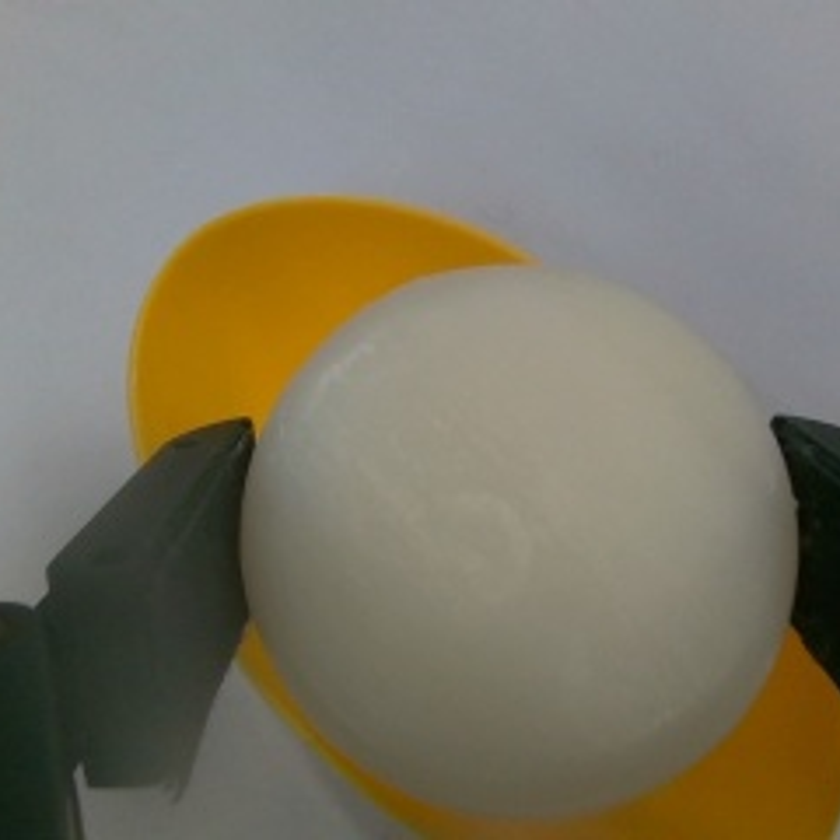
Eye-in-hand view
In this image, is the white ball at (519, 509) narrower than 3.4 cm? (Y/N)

N.

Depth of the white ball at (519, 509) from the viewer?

3.0 in.

